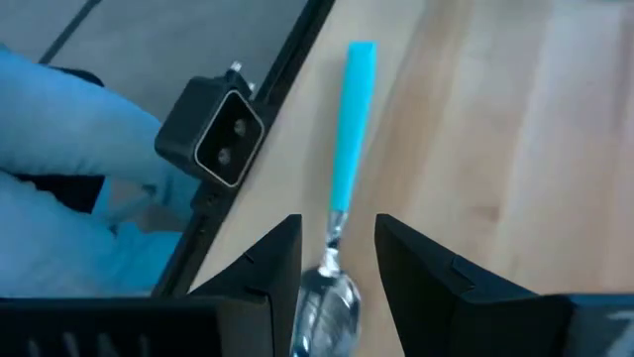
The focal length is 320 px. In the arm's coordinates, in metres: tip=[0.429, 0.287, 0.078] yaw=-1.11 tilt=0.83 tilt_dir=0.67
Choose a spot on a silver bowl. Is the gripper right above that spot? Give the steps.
Silver bowl: pixel (327, 297)
Where the gripper would land: (364, 267)
Gap right in the image ≈ -0.018 m
Gap up in the image ≈ -0.016 m
Image right, in the arm's axes = (cos(yaw), sin(yaw)) = (cos(-1.11), sin(-1.11)) = (0.445, -0.896)
Image up, in the arm's axes = (-sin(yaw), cos(yaw)) = (0.896, 0.445)
Move = gap right × image right + gap up × image up = -0.018 × (0.445, -0.896) + (-0.016) × (0.896, 0.445) = (-0.022, 0.009) m
Goal = tip + move = (0.429, 0.287) + (-0.022, 0.009) = (0.407, 0.296) m
Distance to move = √((-0.022)² + 0.009²) = 0.024 m
Lined up (within 0.02 m)? 0.024 ≥ 0.02, so no
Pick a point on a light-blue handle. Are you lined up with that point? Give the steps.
Light-blue handle: pixel (353, 118)
Where the gripper would land: (364, 267)
Gap right in the image ≈ 0.000 m
Gap up in the image ≈ 0.084 m
Image right, in the arm's axes = (cos(yaw), sin(yaw)) = (cos(-1.11), sin(-1.11)) = (0.445, -0.896)
Image up, in the arm's axes = (-sin(yaw), cos(yaw)) = (0.896, 0.445)
Move = gap right × image right + gap up × image up = 0.000 × (0.445, -0.896) + 0.084 × (0.896, 0.445) = (0.075, 0.037) m
Goal = tip + move = (0.429, 0.287) + (0.075, 0.037) = (0.504, 0.324) m
Distance to move = √(0.075² + 0.037²) = 0.084 m
Lined up (within 0.02 m)? 0.084 ≥ 0.02, so no
